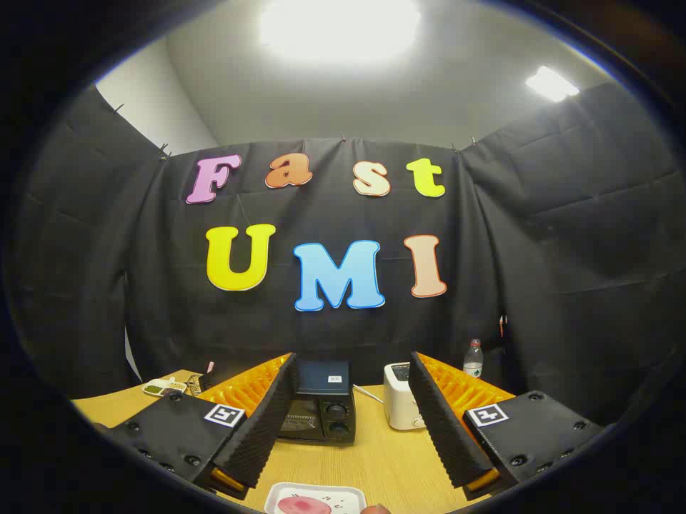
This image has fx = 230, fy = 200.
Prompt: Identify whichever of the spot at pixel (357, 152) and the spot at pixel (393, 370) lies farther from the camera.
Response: the spot at pixel (357, 152)

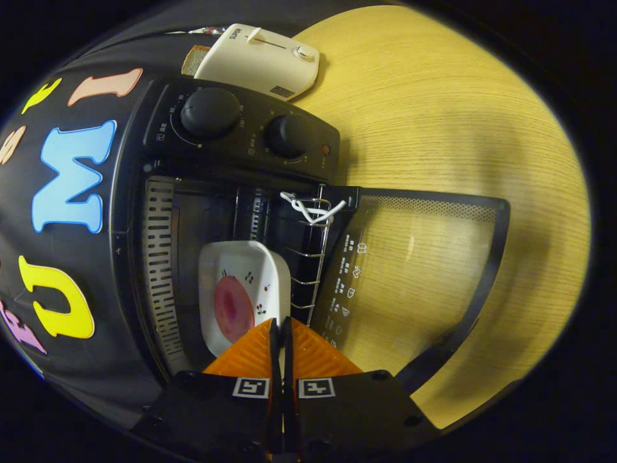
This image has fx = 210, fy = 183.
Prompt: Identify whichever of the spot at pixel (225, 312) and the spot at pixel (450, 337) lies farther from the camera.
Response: the spot at pixel (225, 312)

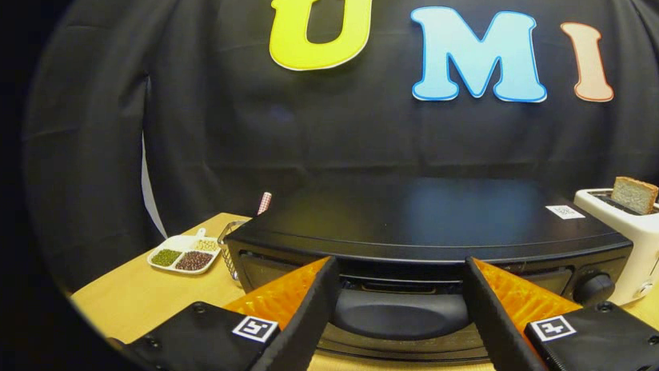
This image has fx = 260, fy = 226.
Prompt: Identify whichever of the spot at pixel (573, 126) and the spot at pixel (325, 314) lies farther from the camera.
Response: the spot at pixel (573, 126)

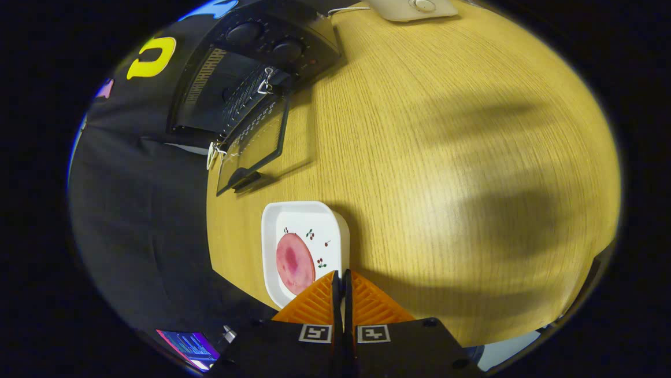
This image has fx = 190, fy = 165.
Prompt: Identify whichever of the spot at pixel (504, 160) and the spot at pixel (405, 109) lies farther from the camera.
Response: the spot at pixel (405, 109)

